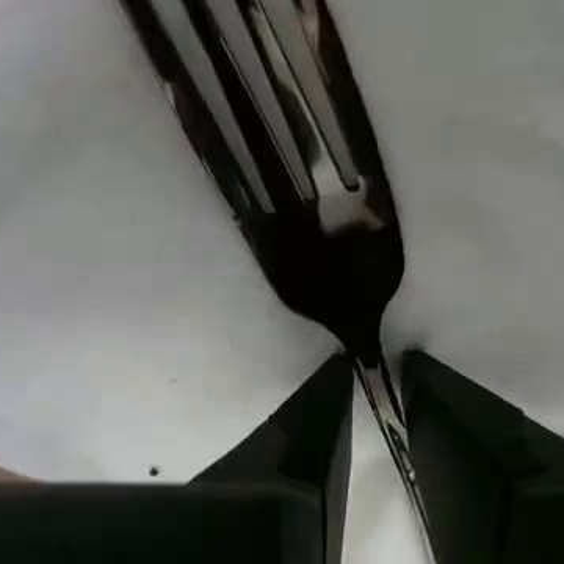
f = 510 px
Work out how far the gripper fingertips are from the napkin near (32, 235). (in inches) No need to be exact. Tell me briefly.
Distance is 3 inches.
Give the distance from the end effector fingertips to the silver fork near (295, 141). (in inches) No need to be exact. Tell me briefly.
I'd put it at 2 inches.
